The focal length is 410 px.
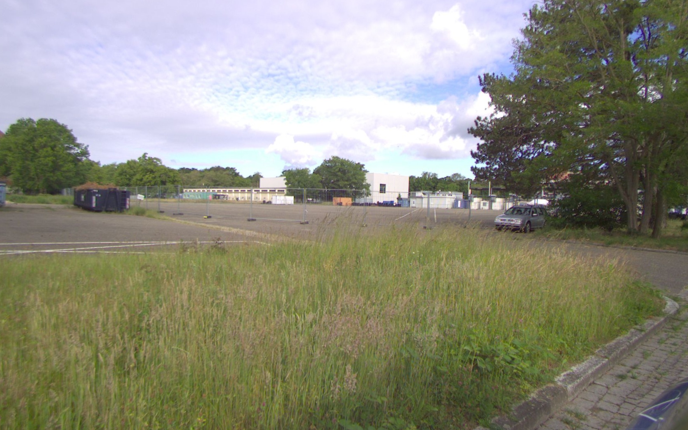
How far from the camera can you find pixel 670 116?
15.3 m

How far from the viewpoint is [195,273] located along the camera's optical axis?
5.00 m

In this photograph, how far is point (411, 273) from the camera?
21.1 ft

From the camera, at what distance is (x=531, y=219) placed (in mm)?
22694

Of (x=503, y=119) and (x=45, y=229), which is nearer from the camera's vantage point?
(x=45, y=229)

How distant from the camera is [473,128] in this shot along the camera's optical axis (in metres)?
27.6

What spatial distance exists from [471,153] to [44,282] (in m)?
28.5

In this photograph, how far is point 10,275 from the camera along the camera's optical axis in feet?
14.8

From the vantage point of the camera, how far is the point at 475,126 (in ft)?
91.9

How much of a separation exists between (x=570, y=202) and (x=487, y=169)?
7.56 meters

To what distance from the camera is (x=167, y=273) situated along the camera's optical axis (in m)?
5.01

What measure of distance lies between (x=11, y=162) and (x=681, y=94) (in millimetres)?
77272

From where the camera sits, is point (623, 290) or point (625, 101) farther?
point (625, 101)

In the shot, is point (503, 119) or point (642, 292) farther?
point (503, 119)

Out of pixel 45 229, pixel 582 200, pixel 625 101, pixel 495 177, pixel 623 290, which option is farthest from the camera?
pixel 495 177

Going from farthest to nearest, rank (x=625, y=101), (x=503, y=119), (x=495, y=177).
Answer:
(x=495, y=177), (x=503, y=119), (x=625, y=101)

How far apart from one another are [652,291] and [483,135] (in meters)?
22.4

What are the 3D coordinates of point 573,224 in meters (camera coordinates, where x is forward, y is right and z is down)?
(19.96, 10.91, 0.42)

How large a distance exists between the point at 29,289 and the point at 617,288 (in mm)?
7750

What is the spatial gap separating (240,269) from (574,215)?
19.4 meters

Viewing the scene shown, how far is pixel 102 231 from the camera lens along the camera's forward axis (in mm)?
12909

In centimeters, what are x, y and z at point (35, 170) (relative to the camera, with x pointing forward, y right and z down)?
(6014, -4732, -662)

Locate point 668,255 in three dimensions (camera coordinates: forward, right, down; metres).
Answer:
(13.74, 10.51, 1.24)
